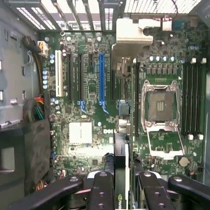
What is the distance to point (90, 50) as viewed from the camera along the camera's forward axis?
33.9 centimetres

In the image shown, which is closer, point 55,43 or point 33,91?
point 33,91

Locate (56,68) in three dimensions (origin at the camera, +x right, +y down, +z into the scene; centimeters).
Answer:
(-9.0, -6.8, 33.1)

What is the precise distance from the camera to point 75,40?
33.9 centimetres

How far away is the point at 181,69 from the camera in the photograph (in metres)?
0.34

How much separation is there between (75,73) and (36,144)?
0.493ft

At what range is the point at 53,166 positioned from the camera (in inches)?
14.01

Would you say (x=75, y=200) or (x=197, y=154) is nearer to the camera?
(x=75, y=200)

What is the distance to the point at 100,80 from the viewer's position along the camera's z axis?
1.100 ft

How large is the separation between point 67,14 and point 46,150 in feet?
0.74

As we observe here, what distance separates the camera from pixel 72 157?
0.35 meters

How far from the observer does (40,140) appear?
28.5cm

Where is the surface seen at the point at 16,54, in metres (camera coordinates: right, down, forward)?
(-0.132, -0.076, 0.265)

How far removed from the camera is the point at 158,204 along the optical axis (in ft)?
0.23

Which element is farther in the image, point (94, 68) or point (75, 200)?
point (94, 68)

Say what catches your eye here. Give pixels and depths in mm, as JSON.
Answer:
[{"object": "thin dark-green-and-black gpu card", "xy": [121, 175], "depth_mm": 125}, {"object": "green motherboard", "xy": [82, 131], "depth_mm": 343}]

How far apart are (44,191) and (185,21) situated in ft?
1.16

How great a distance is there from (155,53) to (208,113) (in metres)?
0.16
